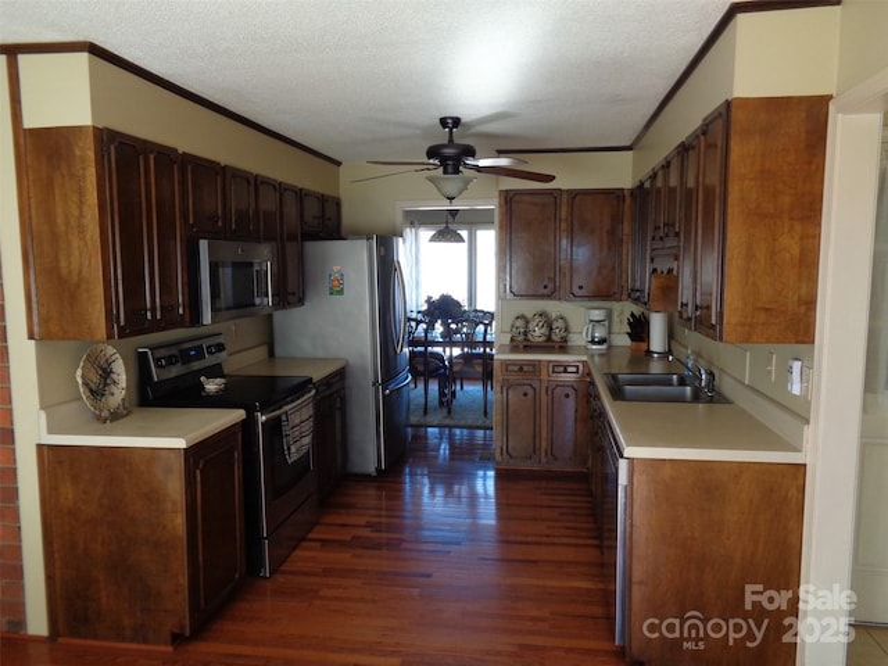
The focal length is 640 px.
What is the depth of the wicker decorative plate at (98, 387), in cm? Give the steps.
Edges: (90, 346), (112, 420)
Actual size ~ 32.6 cm
Size in the image = sqrt((112 - 90)**2 + (420 - 346)**2) = 77 px
Distance from the camera = focal length * actual size / size in the image = 640 * 32.6 / 77 = 271.0 cm
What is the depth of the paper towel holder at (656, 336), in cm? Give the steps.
Edges: (658, 311), (658, 356)
Actual size ~ 30.7 cm
Size in the image = 356 - 311 = 45 px
Distance from the camera = focal length * actual size / size in the image = 640 * 30.7 / 45 = 436.6 cm
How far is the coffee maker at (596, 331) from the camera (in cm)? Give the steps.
Edges: (596, 308), (596, 349)
Actual size ~ 31.0 cm
Size in the image = 349 - 308 = 41 px
Distance from the camera = focal length * actual size / size in the image = 640 * 31.0 / 41 = 483.9 cm
